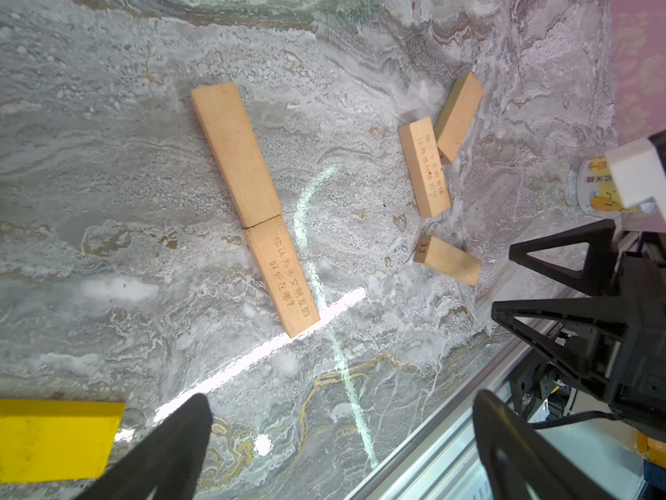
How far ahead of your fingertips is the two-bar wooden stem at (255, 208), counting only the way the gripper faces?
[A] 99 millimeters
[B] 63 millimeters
A

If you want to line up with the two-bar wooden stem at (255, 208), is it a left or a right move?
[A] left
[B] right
A

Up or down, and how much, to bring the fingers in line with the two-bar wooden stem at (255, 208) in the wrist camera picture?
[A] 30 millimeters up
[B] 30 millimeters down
A

